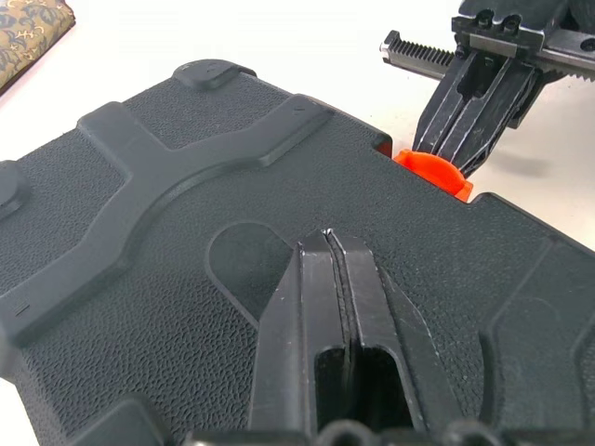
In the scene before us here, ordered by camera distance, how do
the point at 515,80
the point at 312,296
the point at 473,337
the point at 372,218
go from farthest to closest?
the point at 515,80
the point at 372,218
the point at 473,337
the point at 312,296

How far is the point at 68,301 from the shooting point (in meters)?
0.096

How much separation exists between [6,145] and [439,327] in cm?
27.2

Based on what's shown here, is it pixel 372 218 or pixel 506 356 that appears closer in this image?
pixel 506 356

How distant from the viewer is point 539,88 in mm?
145

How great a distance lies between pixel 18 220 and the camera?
4.65 inches

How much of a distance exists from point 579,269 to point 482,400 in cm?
5.0

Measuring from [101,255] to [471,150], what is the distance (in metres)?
0.132

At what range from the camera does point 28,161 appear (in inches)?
5.30

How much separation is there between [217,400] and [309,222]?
54 mm

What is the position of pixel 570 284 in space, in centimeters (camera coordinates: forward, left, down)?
(9.8, -7.3, 1.6)

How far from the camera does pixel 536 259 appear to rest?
0.323ft

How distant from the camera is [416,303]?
3.76 inches

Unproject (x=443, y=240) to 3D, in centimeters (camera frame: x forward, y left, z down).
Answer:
(10.5, -4.2, 0.5)

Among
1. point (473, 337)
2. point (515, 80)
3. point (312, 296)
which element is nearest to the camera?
point (312, 296)

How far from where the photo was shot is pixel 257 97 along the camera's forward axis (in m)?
0.146

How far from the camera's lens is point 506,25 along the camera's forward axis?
0.435ft

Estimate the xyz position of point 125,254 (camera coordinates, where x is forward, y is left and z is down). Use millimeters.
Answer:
(103, 49, 8)

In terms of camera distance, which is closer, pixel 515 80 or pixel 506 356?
pixel 506 356

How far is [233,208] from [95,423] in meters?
0.064

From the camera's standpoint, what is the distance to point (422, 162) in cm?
13.1

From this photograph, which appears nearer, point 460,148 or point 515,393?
point 515,393

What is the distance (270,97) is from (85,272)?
0.300ft
